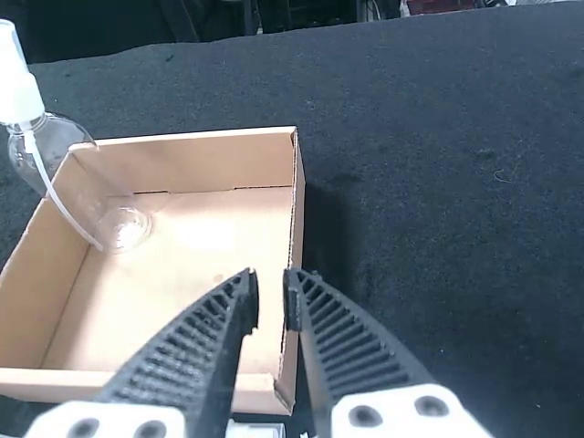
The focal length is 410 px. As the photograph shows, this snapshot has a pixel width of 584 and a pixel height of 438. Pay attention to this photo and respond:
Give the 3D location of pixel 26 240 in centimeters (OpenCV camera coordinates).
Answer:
(-16.6, 1.7, 26.5)

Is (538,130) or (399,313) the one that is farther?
(538,130)

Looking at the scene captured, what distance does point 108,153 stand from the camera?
0.300m

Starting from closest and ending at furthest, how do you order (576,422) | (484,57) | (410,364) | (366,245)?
(410,364), (576,422), (366,245), (484,57)

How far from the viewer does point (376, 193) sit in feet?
0.953

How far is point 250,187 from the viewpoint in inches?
12.75

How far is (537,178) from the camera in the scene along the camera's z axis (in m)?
0.275

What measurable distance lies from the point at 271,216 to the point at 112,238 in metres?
0.117

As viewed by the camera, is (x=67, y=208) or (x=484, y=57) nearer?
(x=67, y=208)

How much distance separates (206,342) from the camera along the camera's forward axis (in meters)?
0.098

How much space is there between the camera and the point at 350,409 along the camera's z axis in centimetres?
7.6

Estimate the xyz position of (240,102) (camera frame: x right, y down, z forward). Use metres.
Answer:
(-0.042, -0.101, 0.374)

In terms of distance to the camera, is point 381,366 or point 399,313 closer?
point 381,366

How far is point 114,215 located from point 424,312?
0.728 ft

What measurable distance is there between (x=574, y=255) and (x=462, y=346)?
88mm

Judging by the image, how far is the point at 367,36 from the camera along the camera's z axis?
39.5 cm

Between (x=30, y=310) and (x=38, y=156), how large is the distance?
102 millimetres

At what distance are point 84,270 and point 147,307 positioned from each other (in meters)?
0.064

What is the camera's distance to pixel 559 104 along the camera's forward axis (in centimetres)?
31.0

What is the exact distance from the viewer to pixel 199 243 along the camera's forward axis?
0.303 meters

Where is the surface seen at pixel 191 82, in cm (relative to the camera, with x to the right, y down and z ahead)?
(-9.3, -12.8, 40.3)

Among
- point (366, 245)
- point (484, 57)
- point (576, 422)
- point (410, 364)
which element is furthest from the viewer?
point (484, 57)

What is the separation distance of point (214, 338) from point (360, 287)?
165 mm
